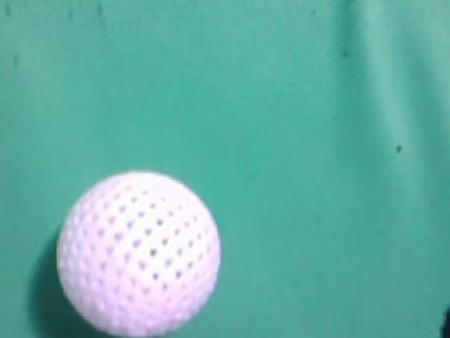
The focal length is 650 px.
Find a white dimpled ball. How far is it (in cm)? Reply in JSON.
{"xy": [139, 240], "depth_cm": 14.4}
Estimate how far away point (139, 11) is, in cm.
17.8
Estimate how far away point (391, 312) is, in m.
0.181
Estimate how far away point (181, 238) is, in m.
0.147
